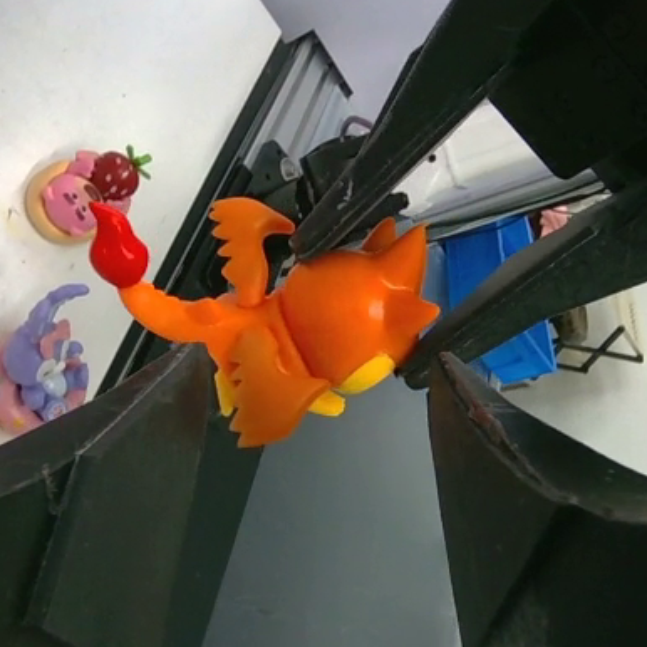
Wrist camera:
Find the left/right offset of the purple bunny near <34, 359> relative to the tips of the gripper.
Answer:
15.2 centimetres to the left.
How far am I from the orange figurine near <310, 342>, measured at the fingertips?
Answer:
1.6 centimetres.
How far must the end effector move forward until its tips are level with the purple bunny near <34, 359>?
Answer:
10.0 centimetres.
